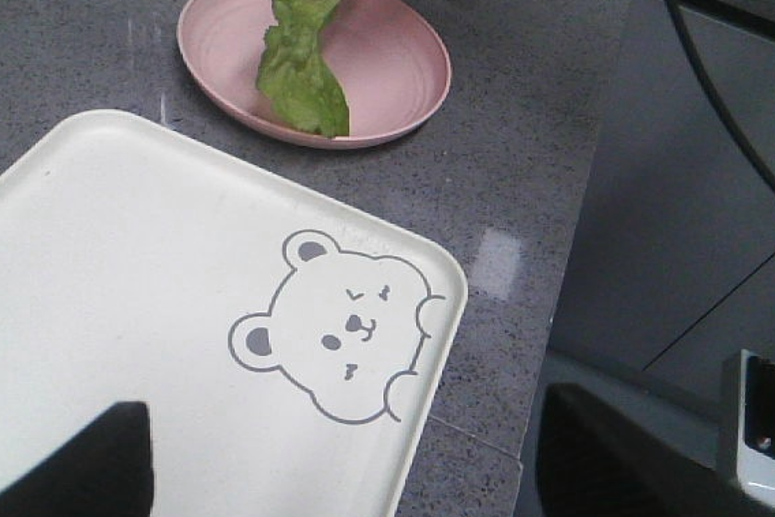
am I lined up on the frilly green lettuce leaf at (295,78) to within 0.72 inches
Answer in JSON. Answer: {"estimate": false}
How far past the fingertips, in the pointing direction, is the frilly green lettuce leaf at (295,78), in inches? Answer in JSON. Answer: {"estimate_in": 13.4}
